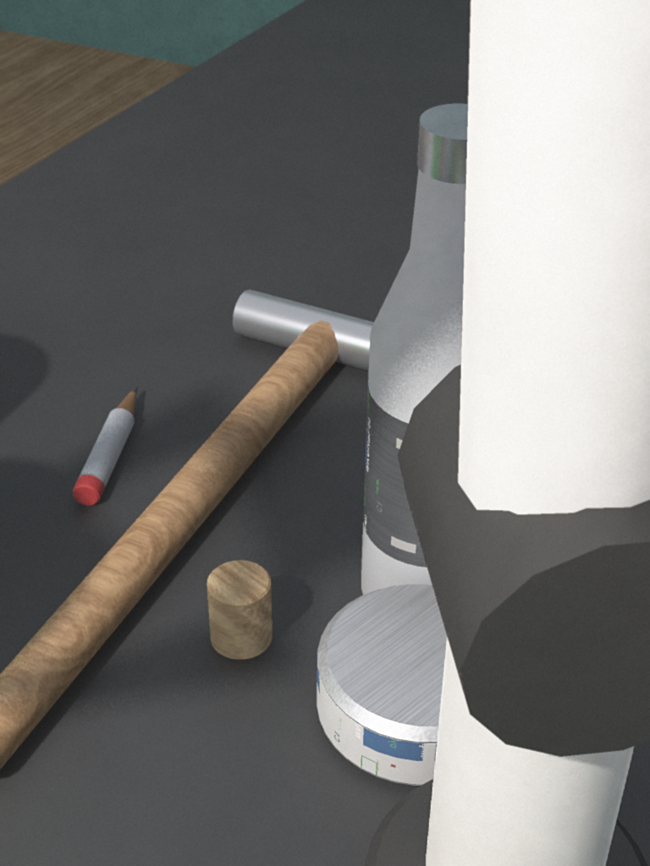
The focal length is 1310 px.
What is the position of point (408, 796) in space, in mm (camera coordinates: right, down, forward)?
(30, 132, 477)

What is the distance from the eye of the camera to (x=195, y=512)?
619mm

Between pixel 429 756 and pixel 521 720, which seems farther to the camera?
pixel 429 756

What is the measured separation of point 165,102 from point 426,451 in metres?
0.74

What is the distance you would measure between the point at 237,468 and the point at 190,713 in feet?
0.47

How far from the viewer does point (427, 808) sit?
18.48 inches

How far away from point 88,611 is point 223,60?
0.66 metres

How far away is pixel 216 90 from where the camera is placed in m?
1.05

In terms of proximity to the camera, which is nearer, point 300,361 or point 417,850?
point 417,850

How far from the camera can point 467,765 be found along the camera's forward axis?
0.38m

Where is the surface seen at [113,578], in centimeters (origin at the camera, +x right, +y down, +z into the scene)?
(-9.3, 6.4, 57.5)

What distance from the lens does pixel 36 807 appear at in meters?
0.51

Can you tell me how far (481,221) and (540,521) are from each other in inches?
2.92

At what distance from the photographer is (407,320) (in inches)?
19.64

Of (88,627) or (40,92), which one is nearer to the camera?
(88,627)

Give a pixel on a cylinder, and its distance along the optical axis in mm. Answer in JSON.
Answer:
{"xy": [239, 609], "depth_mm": 551}

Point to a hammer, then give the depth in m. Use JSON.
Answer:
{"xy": [179, 504], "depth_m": 0.615}

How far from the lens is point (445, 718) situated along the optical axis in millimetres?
386

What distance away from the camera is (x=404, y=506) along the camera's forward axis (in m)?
0.54
